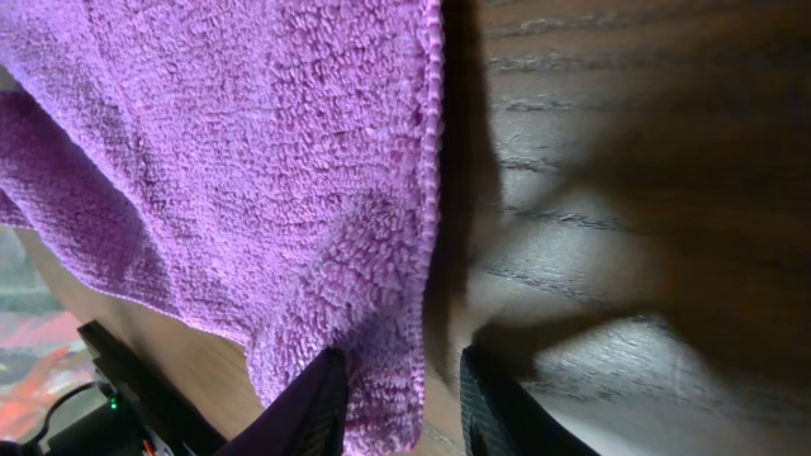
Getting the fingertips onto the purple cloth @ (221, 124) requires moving 50 mm to the left, 50 mm up and 42 mm forward.
